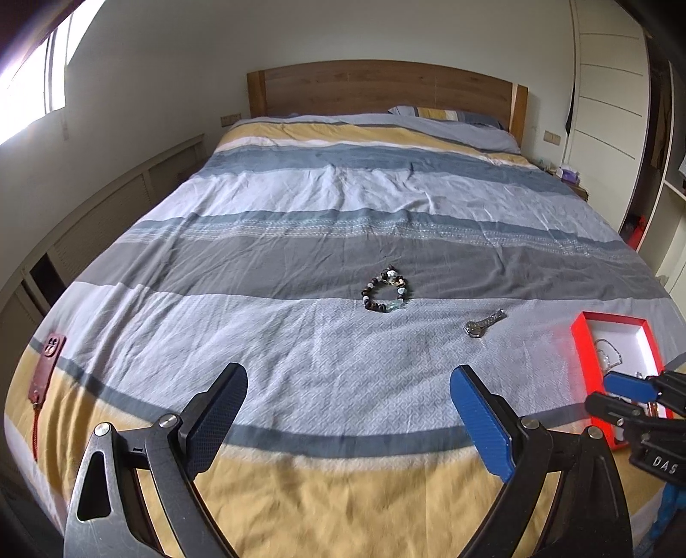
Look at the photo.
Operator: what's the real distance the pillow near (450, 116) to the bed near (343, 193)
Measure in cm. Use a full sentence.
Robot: Going straight from the pillow near (450, 116) to the bed near (343, 193) covers 123.2 cm.
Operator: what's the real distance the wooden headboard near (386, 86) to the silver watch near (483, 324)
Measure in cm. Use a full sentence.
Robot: Going straight from the wooden headboard near (386, 86) to the silver watch near (483, 324) covers 160.3 cm.
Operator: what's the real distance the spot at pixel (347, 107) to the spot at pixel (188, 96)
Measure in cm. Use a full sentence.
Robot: Going straight from the spot at pixel (347, 107) to the spot at pixel (188, 96) covers 113.4 cm.
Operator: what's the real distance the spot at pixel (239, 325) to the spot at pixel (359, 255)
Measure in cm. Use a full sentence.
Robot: Going straight from the spot at pixel (239, 325) to the spot at pixel (359, 255) covers 21.4 cm.
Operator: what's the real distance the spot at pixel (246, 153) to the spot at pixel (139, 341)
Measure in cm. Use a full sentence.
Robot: Going straight from the spot at pixel (246, 153) to the spot at pixel (139, 341) covers 97.9 cm.
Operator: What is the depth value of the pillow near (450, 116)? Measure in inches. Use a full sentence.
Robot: In camera coordinates, the pillow near (450, 116) has a depth of 49.7 in.
